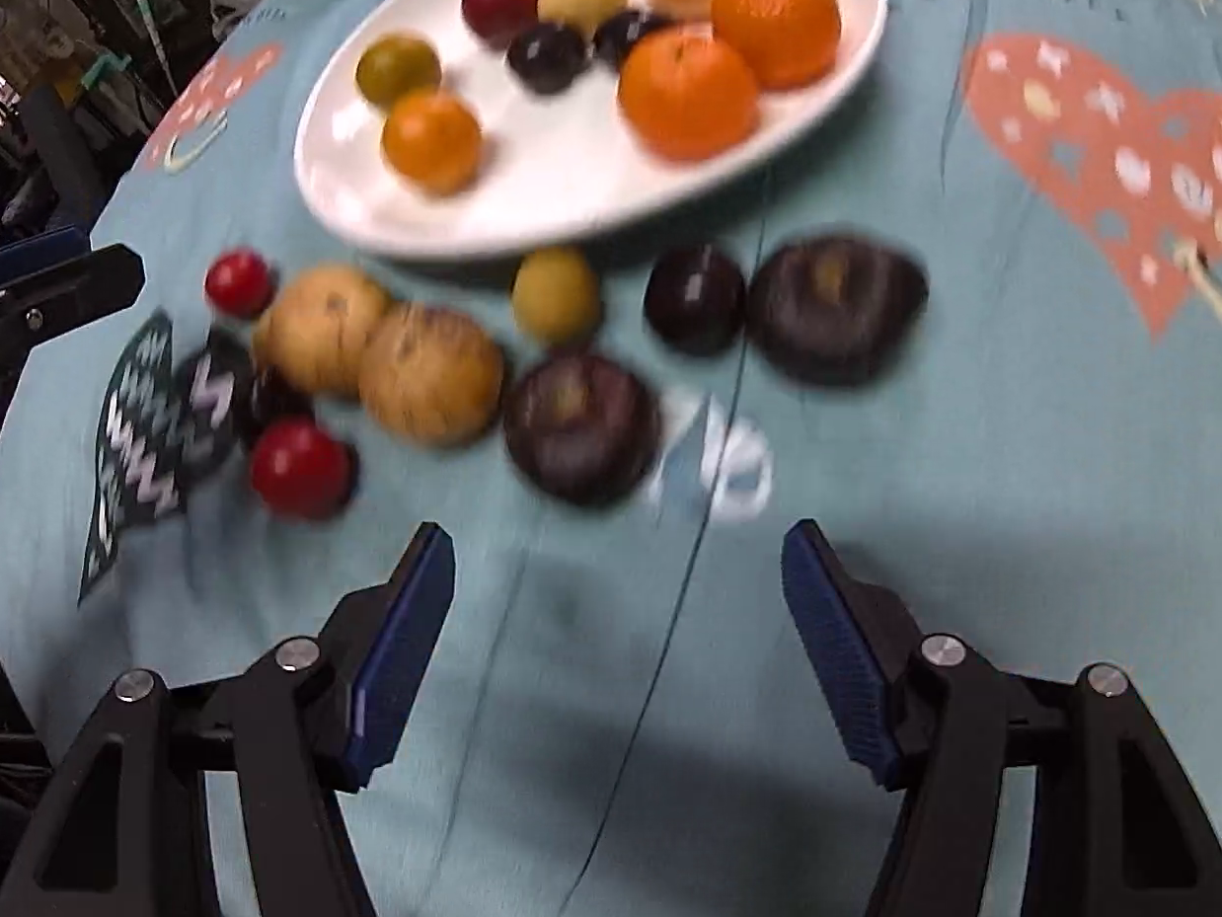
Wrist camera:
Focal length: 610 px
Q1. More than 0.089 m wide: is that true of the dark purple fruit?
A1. No.

